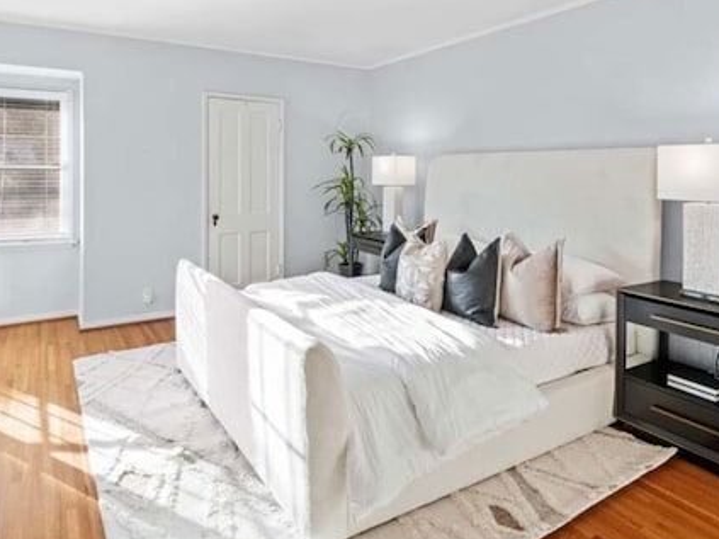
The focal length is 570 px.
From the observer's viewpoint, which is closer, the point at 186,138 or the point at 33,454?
the point at 33,454

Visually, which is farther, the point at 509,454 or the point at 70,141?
the point at 70,141

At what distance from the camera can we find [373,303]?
3107 millimetres

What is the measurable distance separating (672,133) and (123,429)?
3.43 meters

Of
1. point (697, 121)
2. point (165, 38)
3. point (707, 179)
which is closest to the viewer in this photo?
point (707, 179)

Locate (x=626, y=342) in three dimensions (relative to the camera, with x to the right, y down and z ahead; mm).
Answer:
(1418, 384, 2981)

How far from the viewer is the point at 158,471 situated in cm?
267

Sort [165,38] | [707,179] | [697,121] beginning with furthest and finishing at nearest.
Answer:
[165,38], [697,121], [707,179]

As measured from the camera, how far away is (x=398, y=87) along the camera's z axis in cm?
559

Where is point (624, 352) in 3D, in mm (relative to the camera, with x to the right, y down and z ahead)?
(1385, 431, 2934)

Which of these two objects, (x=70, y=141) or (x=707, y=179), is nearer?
(x=707, y=179)

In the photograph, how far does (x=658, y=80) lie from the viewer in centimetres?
320

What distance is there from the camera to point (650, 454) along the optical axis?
2741 mm

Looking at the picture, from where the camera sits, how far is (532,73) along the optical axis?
4.03 metres

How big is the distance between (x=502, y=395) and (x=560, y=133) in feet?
7.18

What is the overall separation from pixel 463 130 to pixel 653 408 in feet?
9.01

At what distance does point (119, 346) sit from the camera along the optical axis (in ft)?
15.0

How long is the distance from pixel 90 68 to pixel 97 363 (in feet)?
7.97

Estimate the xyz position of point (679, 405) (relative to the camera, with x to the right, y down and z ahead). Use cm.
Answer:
(154, 65, 270)

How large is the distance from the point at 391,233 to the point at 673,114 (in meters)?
1.84

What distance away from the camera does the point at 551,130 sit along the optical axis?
3.92 meters

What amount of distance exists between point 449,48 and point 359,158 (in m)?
1.66

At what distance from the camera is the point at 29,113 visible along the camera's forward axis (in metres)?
5.22
